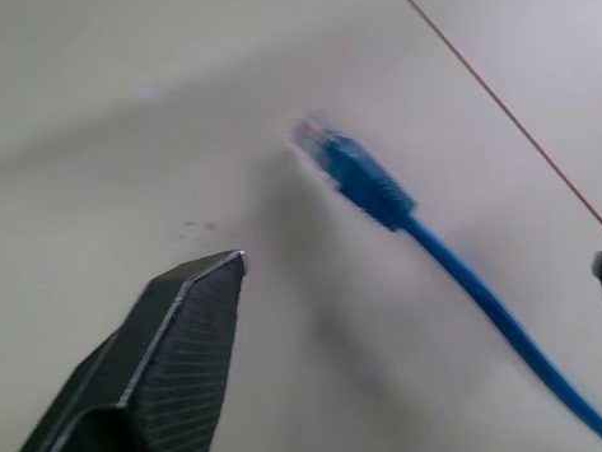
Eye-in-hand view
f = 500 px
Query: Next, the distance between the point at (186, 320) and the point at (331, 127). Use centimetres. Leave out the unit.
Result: 9.7
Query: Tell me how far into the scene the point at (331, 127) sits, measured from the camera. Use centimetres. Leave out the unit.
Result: 15.5
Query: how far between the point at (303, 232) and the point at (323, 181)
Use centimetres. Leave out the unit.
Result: 1.8
